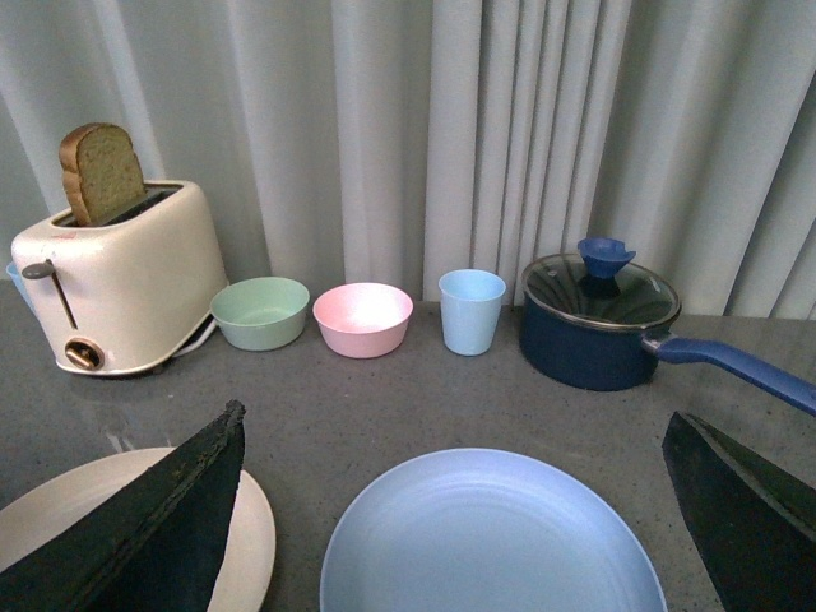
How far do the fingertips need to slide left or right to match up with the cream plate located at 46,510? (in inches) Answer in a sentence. To line the gripper up with the cream plate located at 46,510, it needs to move 11.1 in to the left.
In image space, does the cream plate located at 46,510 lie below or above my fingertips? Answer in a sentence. In the frame, the cream plate located at 46,510 is below the fingertips.
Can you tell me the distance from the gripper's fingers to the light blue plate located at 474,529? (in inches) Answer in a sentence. The light blue plate located at 474,529 lies roughly 12.8 in from the fingertips.
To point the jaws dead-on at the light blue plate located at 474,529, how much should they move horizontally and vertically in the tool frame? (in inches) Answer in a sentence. To center the light blue plate located at 474,529 on the tool axis, the gripper moves 1.7 in to the right and 10.6 in down.
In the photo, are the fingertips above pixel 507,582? Yes.
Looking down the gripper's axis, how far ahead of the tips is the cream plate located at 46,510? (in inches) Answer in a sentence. The forward offset of the cream plate located at 46,510 from the gripper's fingertips along the tool axis is 7.0 in.
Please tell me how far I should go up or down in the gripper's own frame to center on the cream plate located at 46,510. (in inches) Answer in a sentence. Looking through the wrist camera, the vertical separation between the gripper's forward line and the cream plate located at 46,510 is 9.9 in down.
